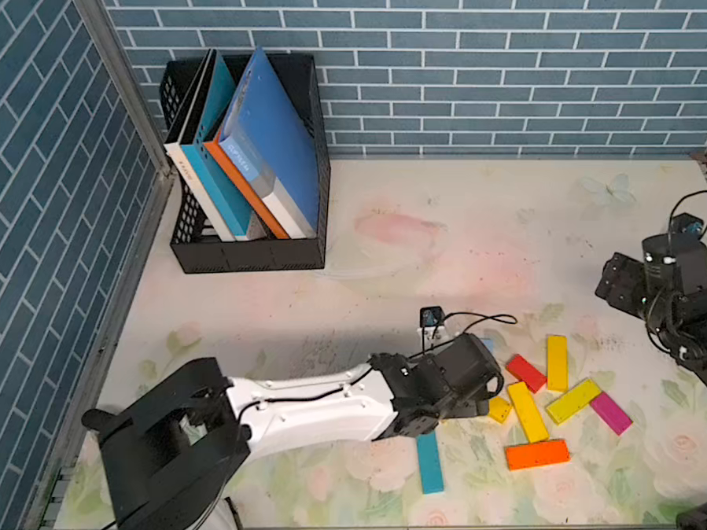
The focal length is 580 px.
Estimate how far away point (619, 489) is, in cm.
82.4
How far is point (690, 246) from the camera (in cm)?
62.3
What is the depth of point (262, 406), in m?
0.482
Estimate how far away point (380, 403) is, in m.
0.568
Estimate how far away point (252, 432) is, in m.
0.460
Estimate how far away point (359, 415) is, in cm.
55.4
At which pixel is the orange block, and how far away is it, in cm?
(525, 457), 85.1 cm
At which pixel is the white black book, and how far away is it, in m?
(211, 212), 0.933 m
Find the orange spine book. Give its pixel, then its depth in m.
(259, 209), 0.944 m
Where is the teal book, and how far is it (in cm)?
(219, 191), 89.3 cm
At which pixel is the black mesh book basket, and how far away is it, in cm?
(200, 244), 110.4 cm
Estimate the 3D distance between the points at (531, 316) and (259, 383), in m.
0.598
